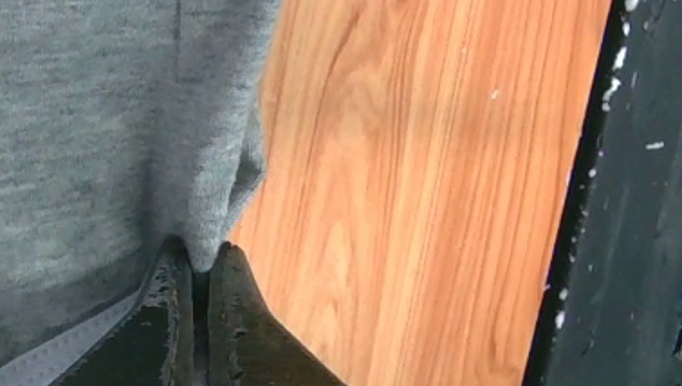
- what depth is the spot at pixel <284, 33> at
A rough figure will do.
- Approx. 156 mm
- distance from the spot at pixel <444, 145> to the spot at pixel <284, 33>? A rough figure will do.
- Approx. 57 mm
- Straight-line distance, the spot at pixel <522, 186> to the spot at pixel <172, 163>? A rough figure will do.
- Approx. 113 mm
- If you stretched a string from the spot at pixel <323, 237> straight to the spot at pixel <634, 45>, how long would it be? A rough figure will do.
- Approx. 113 mm
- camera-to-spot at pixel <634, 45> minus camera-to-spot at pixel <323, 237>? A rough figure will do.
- Approx. 54 mm
